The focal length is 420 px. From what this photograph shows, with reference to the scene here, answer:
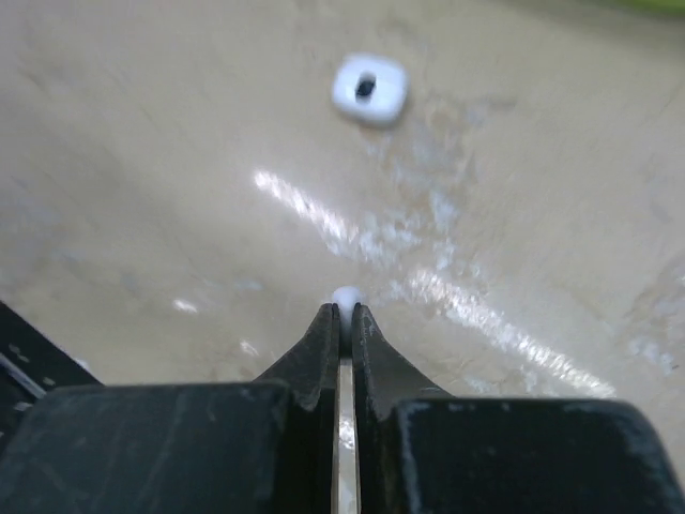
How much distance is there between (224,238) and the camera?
1.023 feet

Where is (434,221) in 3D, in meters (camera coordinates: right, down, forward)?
(0.058, -0.030, 0.295)

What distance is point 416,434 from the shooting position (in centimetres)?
3.2

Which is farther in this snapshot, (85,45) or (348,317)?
(85,45)

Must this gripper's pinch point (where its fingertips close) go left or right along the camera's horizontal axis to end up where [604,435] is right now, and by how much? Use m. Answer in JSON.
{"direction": "right", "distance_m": 0.021}

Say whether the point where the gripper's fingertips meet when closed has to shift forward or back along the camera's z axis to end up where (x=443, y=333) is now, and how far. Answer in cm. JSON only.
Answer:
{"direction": "forward", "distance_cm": 13.1}

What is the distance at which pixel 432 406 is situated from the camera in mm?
33

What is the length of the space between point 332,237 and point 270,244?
0.046 metres

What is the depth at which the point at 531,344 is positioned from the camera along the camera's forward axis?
0.895ft

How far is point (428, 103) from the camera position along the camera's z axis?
31.2 cm

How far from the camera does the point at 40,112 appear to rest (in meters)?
0.353

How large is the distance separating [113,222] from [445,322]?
262 millimetres

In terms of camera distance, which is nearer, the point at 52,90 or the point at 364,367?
the point at 364,367

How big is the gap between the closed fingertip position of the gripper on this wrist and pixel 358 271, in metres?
0.146

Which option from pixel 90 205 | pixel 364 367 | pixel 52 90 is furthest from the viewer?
pixel 52 90

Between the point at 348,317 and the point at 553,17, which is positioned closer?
the point at 348,317

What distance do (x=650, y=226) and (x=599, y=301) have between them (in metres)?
0.062

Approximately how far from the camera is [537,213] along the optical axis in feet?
0.943

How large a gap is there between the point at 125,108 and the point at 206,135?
0.078 m

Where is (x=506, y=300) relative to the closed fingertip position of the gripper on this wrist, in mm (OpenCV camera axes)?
(105, 7, 130)

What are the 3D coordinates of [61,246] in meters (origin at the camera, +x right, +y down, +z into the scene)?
(-0.227, -0.013, 0.327)

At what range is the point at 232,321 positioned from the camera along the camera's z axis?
0.983 feet

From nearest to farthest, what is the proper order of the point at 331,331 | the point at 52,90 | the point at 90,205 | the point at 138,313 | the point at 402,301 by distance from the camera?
the point at 331,331
the point at 402,301
the point at 138,313
the point at 90,205
the point at 52,90

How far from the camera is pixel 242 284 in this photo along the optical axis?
0.996 ft

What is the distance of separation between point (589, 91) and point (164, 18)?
0.346 m

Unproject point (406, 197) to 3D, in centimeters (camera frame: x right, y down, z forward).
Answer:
(3.9, -4.7, 30.1)

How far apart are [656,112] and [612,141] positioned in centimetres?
3.7
